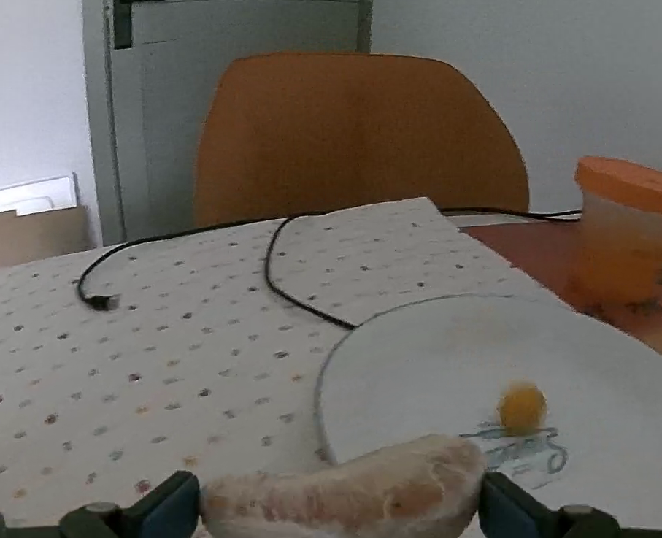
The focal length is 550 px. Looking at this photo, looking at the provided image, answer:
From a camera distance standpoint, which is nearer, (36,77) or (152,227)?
(36,77)

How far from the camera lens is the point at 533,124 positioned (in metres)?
1.096

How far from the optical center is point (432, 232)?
0.508 metres

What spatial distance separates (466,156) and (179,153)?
1077mm

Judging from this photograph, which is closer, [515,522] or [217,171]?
[515,522]

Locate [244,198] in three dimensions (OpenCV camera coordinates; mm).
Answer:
(-101, -84, 639)

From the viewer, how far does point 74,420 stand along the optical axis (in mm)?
261

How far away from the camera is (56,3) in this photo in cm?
127.5

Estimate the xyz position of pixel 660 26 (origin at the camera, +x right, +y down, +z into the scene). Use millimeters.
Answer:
(546, -438, 740)

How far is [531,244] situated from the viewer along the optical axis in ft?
1.681

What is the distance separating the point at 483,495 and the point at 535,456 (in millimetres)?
138

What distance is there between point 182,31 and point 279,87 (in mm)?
962

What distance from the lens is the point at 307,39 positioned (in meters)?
1.603

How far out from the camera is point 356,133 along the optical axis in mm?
746

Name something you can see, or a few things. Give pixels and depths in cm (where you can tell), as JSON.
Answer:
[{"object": "white plate", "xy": [604, 377], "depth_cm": 27.9}, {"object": "peeled citrus segment", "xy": [345, 519], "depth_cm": 11.2}, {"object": "black cable", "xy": [278, 291]}, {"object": "orange-lidded tub", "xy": [630, 223], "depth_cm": 38.4}, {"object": "worktop", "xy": [6, 369], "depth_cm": 30.0}]

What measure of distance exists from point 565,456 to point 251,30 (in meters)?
1.566

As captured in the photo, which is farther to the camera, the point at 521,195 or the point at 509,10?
the point at 509,10

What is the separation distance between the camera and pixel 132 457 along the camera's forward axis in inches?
9.43
